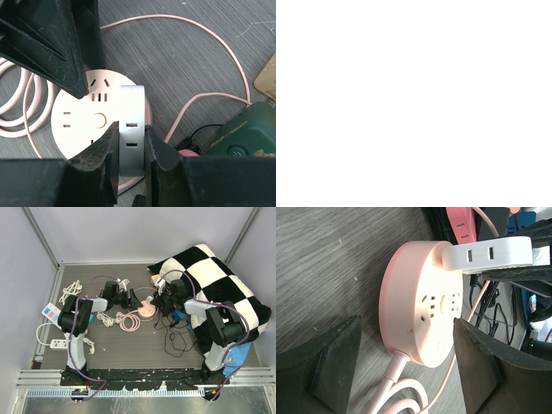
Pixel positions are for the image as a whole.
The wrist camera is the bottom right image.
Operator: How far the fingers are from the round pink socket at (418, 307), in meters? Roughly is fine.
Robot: 0.02
